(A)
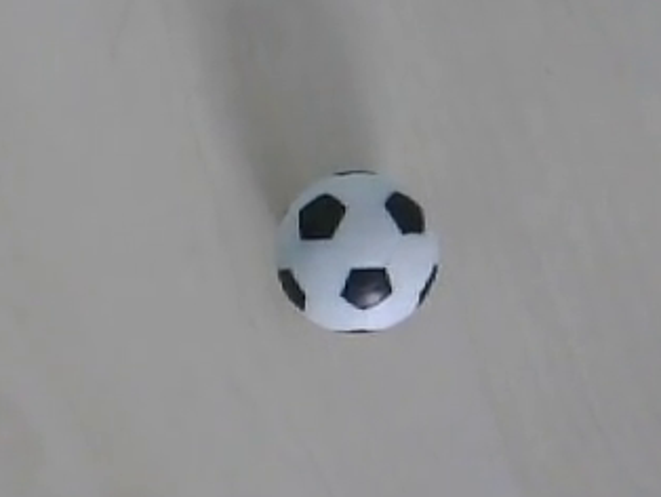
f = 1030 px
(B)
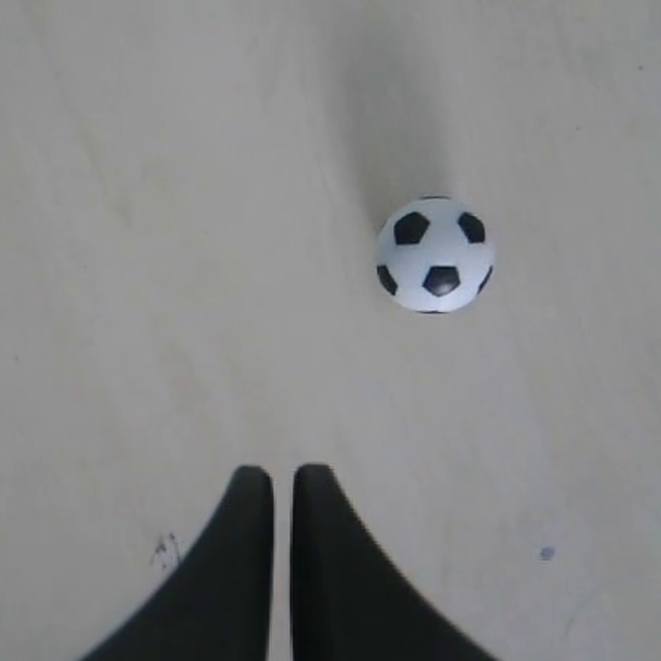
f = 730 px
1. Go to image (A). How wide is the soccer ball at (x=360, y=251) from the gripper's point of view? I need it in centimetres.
3.4
